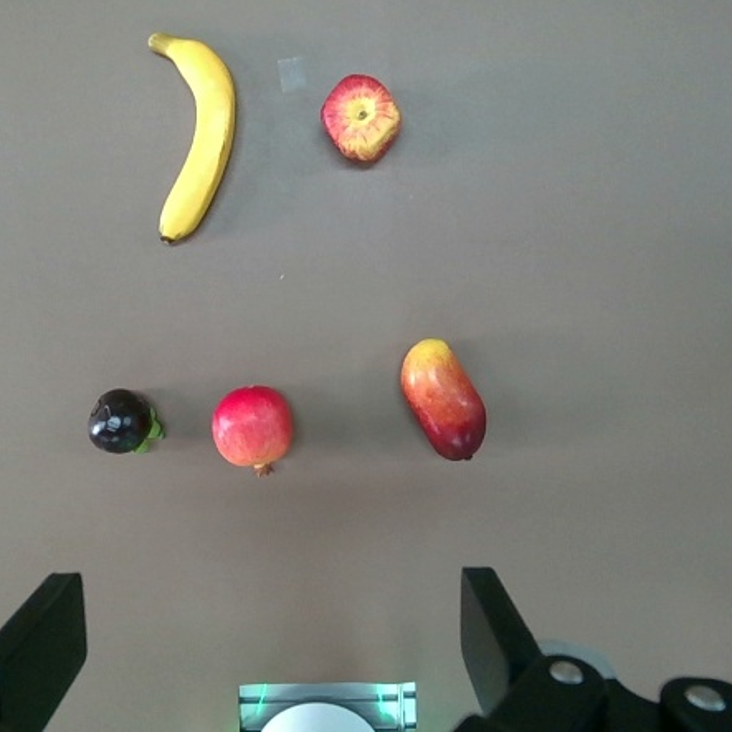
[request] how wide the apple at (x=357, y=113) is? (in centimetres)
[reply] about 6.9 centimetres
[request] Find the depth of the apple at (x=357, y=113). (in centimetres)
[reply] about 55.4 centimetres
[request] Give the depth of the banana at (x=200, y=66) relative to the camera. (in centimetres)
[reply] about 57.8 centimetres
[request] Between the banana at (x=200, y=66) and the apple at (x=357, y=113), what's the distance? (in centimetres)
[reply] about 15.1 centimetres
